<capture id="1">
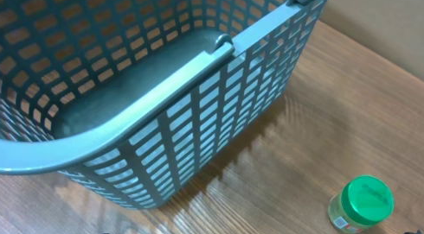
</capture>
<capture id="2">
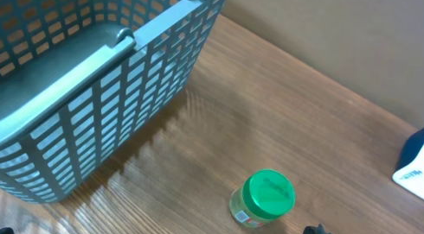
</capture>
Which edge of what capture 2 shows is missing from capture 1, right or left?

Right

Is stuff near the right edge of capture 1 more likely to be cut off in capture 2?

No

